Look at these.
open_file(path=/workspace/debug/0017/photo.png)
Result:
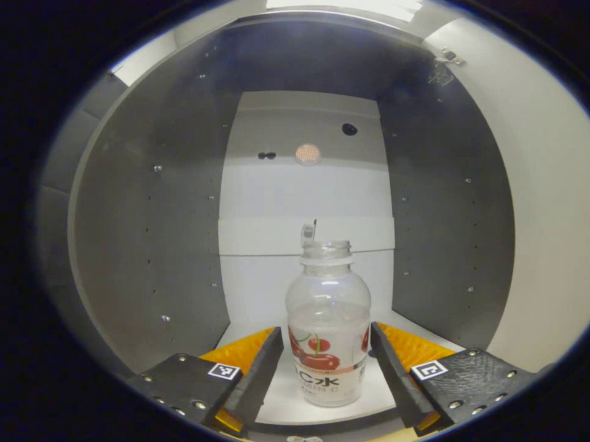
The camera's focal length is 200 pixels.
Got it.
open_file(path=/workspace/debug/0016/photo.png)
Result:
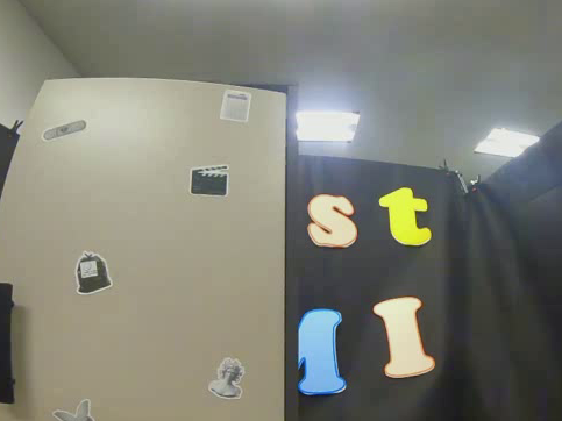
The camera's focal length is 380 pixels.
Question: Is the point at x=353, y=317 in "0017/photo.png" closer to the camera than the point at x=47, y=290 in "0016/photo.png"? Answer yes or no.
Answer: yes

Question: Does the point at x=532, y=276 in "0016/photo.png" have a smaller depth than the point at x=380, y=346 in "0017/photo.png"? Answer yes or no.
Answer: no

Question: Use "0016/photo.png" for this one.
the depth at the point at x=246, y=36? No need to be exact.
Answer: 2.40 m

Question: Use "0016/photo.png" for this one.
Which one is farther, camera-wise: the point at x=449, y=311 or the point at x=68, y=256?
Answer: the point at x=449, y=311

